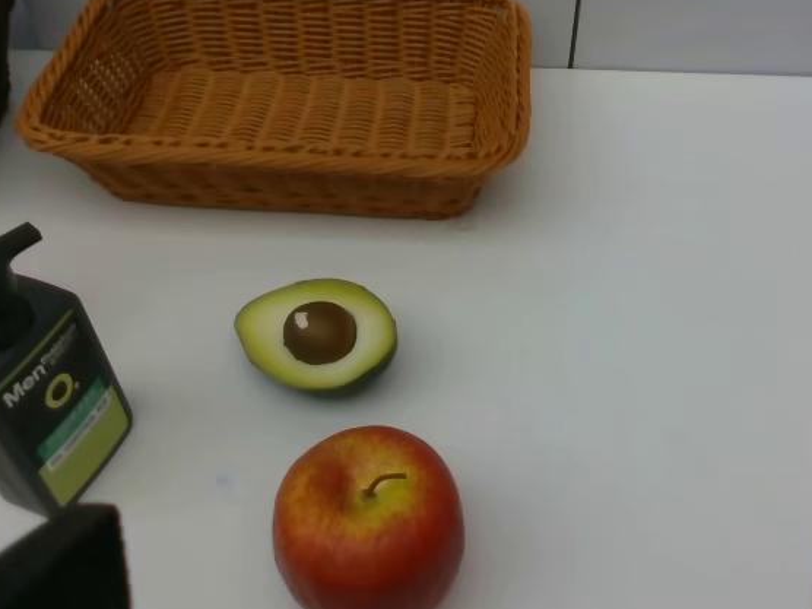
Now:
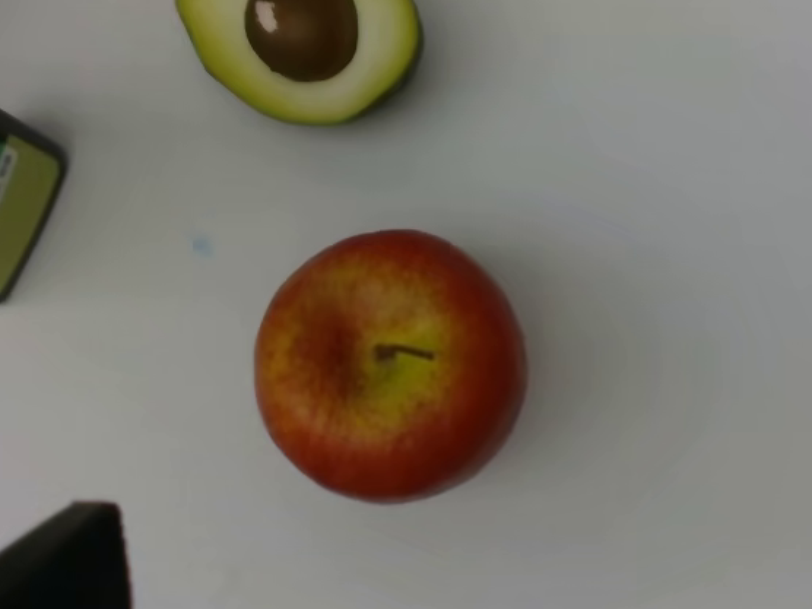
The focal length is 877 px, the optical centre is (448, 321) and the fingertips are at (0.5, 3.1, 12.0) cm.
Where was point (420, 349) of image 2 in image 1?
[398, 473]
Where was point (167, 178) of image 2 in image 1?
[204, 438]
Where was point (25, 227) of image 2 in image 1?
[97, 458]
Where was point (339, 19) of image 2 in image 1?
[346, 326]
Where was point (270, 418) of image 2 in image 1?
[285, 531]
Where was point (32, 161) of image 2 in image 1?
[116, 410]
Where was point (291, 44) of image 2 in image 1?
[313, 340]
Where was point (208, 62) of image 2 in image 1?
[252, 356]
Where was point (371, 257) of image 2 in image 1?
[365, 433]
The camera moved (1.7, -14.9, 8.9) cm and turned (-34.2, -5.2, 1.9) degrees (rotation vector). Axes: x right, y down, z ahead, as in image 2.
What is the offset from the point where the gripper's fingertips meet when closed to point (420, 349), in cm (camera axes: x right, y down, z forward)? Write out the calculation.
In image 1: (398, 473)
Lens distortion: small
With the camera's turn undone = (398, 473) rotated by (34.2, 5.2, -1.9) degrees = (475, -76)
Parallax in y = -76 - 349 = -425 px
Pixels from centre = -76 - 321 = -397 px
Depth = (focal length * move down - pixels from centre * move ahead) / parallax = (877 * (-14.9) - (-397) * 8.9) / (-425) = (-13067.3 - (-3533.3)) / (-425) = -9534 / (-425) = 22.4 cm
Right of the camera = (x - centre x) * depth / focal length = (420 - 448) * 22.4 / 877 = -0.7 cm
Down from the camera = (y - centre y) * depth / focal length = (349 - 321) * 22.4 / 877 = 0.7 cm
Offset = (right, down, depth) - fingertips = (-0.7, 0.7, 22.4) - (0.5, 3.1, 12.0) = (-1.2, -2.4, 10.4) cm
Is that point where the fingertips would close? no
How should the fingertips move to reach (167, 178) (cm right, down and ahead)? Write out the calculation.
In image 1: (204, 438)
Lens distortion: small
With the camera's turn undone = (204, 438) rotated by (34.2, 5.2, -1.9) degrees = (264, -107)
Parallax in y = -107 - 178 = -285 px
Pixels from centre = -107 - 321 = -428 px
Depth = (focal length * move down - pixels from centre * move ahead) / parallax = (877 * (-14.9) - (-428) * 8.9) / (-285) = (-13067.3 - (-3809.2)) / (-285) = -9258.1 / (-285) = 32.5 cm
Right of the camera = (x - centre x) * depth / focal length = (167 - 448) * 32.5 / 877 = -10.4 cm
Down from the camera = (y - centre y) * depth / focal length = (178 - 321) * 32.5 / 877 = -5.3 cm
Offset = (right, down, depth) - fingertips = (-10.4, -5.3, 32.5) - (0.5, 3.1, 12.0) = (-10.9, -8.4, 20.5) cm
Is that point where the fingertips would close? no
